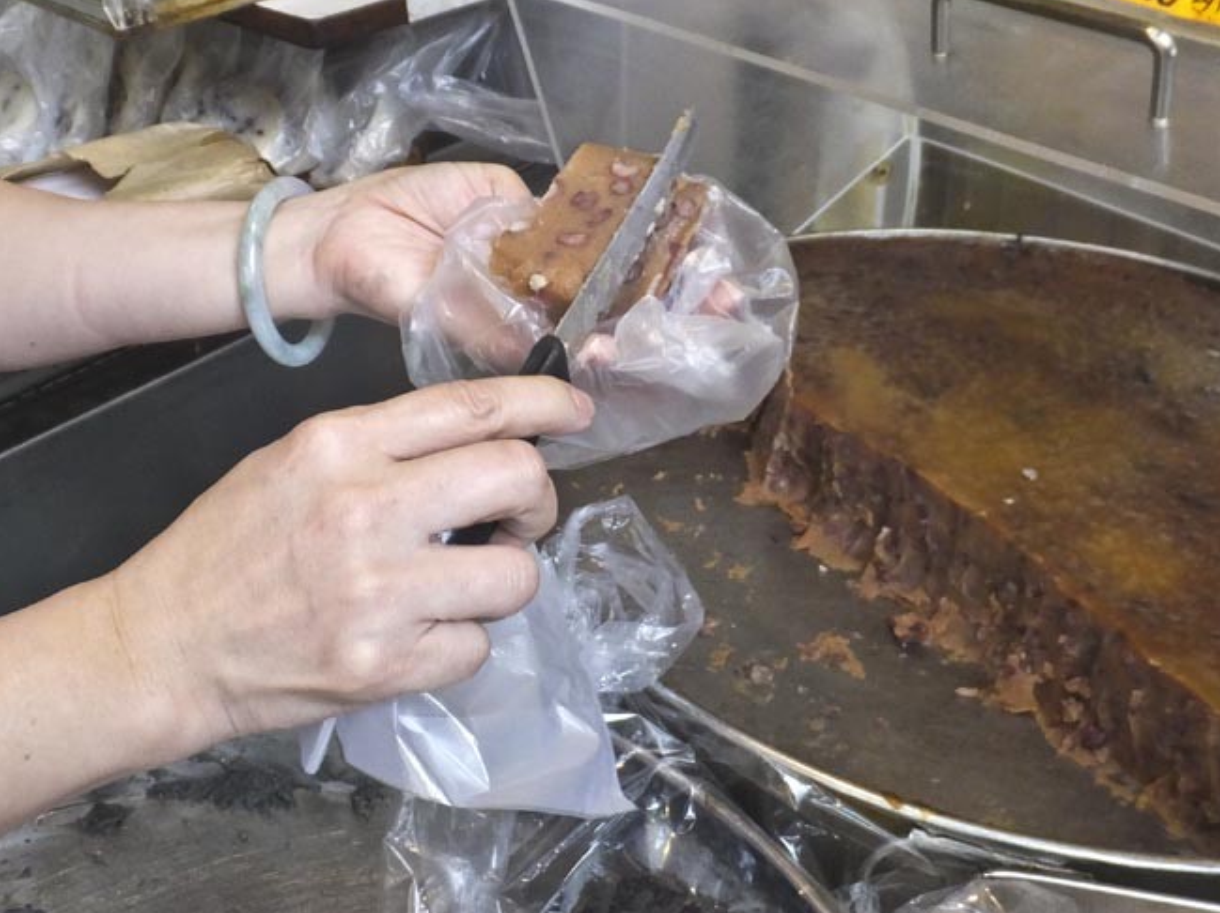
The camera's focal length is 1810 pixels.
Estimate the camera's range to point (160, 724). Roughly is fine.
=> about 23 inches
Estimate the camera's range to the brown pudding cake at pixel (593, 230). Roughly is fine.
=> about 27 inches
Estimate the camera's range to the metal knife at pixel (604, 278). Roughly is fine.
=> about 27 inches
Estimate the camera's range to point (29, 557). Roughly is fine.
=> about 36 inches
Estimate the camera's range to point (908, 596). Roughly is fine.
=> about 32 inches
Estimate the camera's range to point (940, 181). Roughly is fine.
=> about 40 inches
